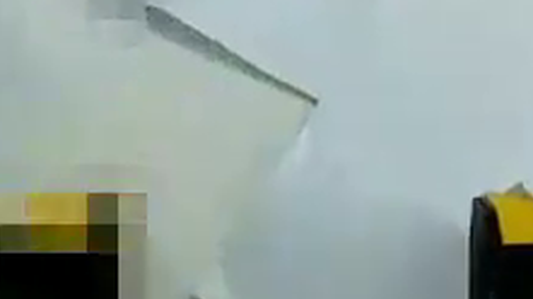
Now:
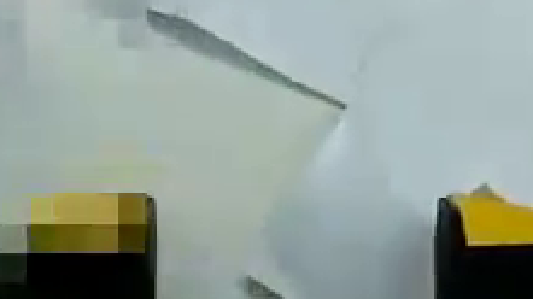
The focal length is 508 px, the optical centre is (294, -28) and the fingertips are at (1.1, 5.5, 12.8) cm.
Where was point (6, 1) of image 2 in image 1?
out of view
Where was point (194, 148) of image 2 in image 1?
[167, 140]
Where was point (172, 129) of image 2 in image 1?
[147, 120]
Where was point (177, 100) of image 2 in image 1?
[153, 91]
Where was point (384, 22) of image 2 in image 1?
[364, 20]
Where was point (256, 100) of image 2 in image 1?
[230, 93]
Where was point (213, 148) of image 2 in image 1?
[186, 140]
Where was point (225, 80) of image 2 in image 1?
[200, 72]
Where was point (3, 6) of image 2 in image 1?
out of view
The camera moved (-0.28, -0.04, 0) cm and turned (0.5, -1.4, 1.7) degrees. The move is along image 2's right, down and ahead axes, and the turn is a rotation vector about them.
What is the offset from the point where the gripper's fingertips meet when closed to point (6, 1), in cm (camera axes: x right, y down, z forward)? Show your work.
In image 1: out of view, so can't triangulate
Depth ≈ 22.2 cm
Right of the camera ≈ -14.2 cm
Down from the camera ≈ 1.4 cm
From the fingertips = (right, down, depth) - fingertips = (-14.2, 1.4, 22.2) - (1.1, 5.5, 12.8) = (-15.3, -4.1, 9.4) cm
Between the fingers? no
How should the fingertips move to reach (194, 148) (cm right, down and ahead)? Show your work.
In image 1: (167, 140)
Lens distortion: too large to triangulate
Depth ≈ 14.5 cm
Right of the camera ≈ -3.0 cm
Down from the camera ≈ 5.3 cm
From the fingertips = (right, down, depth) - fingertips = (-3.0, 5.3, 14.5) - (1.1, 5.5, 12.8) = (-4.1, -0.2, 1.7) cm
Between the fingers? no
